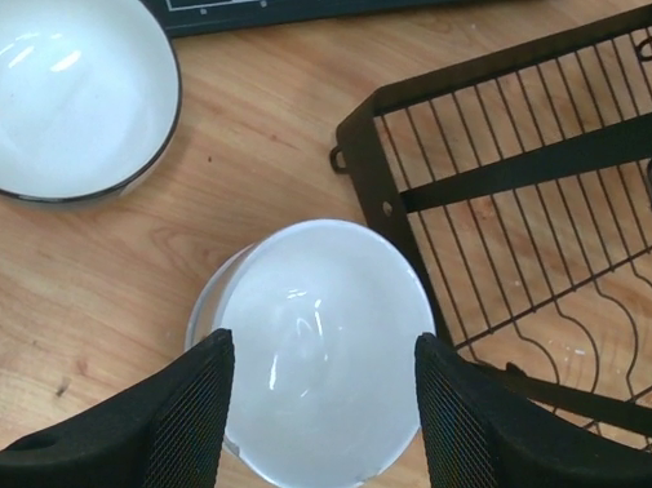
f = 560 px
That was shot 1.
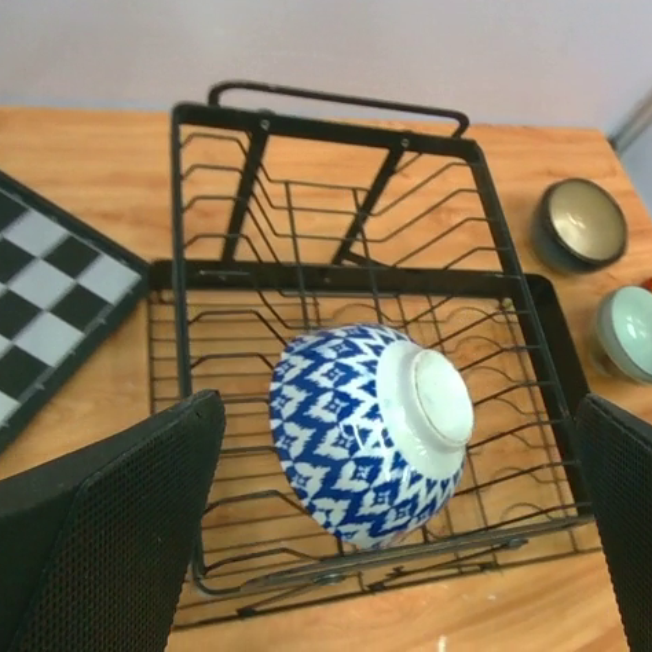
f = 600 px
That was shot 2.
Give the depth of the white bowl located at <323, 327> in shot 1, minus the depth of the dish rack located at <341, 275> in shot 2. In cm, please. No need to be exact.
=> -27
